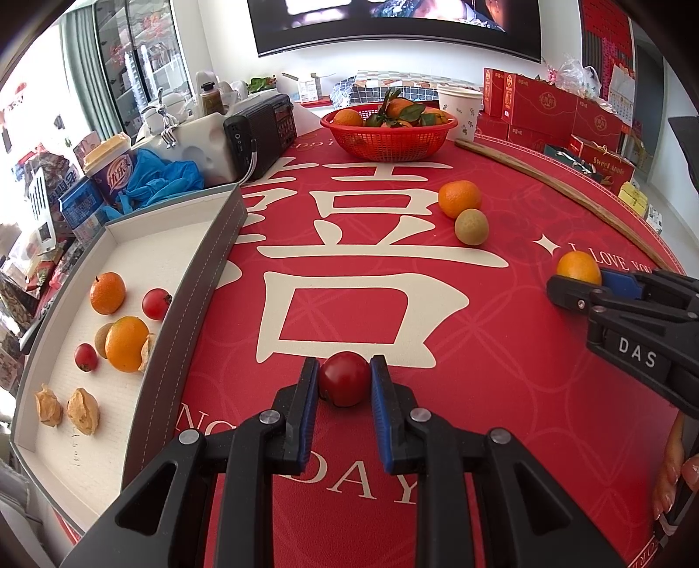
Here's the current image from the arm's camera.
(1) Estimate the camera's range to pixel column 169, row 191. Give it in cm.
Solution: About 23.7 cm.
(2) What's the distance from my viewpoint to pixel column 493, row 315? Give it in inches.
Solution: About 5.5 in.
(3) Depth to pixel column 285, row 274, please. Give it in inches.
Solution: About 7.0 in.
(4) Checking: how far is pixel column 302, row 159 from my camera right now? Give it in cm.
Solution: About 31.7 cm.
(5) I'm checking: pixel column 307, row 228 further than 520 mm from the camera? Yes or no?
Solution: No.
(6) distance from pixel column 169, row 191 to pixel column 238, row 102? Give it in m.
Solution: About 0.152 m.
